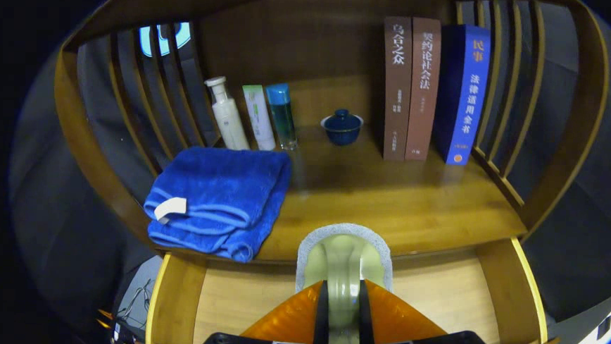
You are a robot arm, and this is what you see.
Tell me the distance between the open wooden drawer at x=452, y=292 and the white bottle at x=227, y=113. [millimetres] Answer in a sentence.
The open wooden drawer at x=452, y=292 and the white bottle at x=227, y=113 are 496 millimetres apart.

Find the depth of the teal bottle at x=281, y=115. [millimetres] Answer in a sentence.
The distance between the camera and the teal bottle at x=281, y=115 comes out to 382 millimetres.

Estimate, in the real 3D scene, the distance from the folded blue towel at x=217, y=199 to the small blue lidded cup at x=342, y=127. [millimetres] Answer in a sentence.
A straight line from the folded blue towel at x=217, y=199 to the small blue lidded cup at x=342, y=127 would be 241 millimetres long.

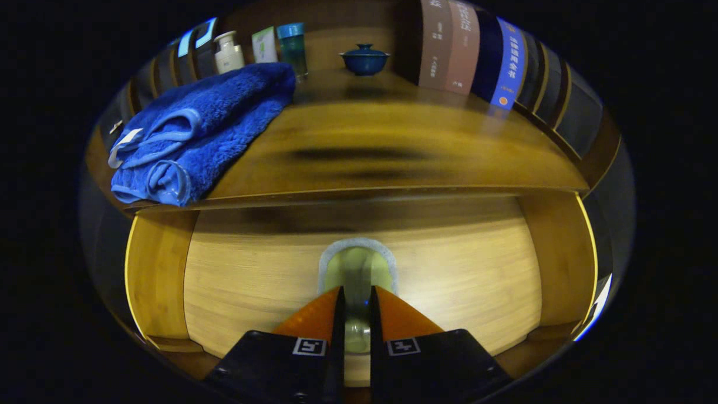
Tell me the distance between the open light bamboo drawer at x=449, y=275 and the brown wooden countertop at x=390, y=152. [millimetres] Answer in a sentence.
The open light bamboo drawer at x=449, y=275 and the brown wooden countertop at x=390, y=152 are 130 millimetres apart.

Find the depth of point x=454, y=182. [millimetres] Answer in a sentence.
The distance between the camera and point x=454, y=182 comes out to 97 millimetres.

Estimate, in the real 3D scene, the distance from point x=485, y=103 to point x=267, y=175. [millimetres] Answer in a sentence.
A straight line from point x=485, y=103 to point x=267, y=175 would be 273 millimetres long.

